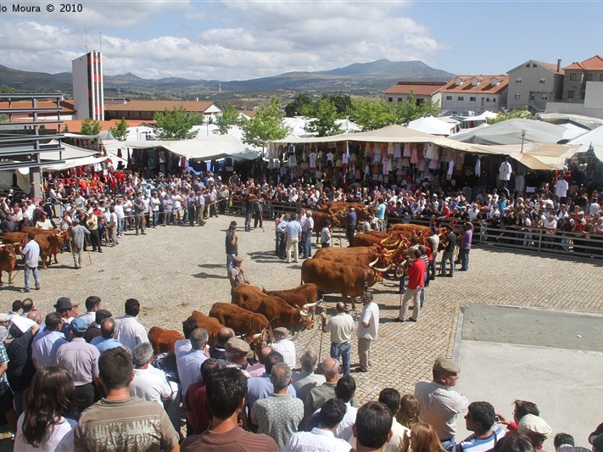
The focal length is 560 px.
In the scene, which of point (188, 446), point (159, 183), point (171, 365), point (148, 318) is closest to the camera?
point (188, 446)

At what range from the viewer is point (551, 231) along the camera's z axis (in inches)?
730

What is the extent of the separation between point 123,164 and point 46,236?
71.2 feet

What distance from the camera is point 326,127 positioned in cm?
3948

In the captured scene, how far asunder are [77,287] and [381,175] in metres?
15.9

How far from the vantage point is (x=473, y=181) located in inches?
1002

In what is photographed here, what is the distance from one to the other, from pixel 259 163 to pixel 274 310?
75.1 ft

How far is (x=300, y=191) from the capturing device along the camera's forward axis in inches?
971

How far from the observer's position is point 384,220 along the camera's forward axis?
21.2 meters

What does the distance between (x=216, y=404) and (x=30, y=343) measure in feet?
14.1

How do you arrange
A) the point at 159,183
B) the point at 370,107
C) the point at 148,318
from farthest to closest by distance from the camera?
the point at 370,107, the point at 159,183, the point at 148,318

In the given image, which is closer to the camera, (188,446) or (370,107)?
(188,446)

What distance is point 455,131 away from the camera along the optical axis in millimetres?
42838

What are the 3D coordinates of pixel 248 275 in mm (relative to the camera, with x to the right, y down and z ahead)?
(-1556, 1456, 16691)

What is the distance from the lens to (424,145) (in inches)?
998

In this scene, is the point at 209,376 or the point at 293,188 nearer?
the point at 209,376

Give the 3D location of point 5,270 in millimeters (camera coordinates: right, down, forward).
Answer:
(-8179, 1218, 15657)

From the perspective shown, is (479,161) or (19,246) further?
(479,161)

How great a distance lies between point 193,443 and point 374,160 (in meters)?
23.7

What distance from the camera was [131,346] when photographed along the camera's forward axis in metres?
7.76

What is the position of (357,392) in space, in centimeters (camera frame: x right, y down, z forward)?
(94, 278, 941)

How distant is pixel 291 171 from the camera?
2990cm

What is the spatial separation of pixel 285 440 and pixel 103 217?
16.2m
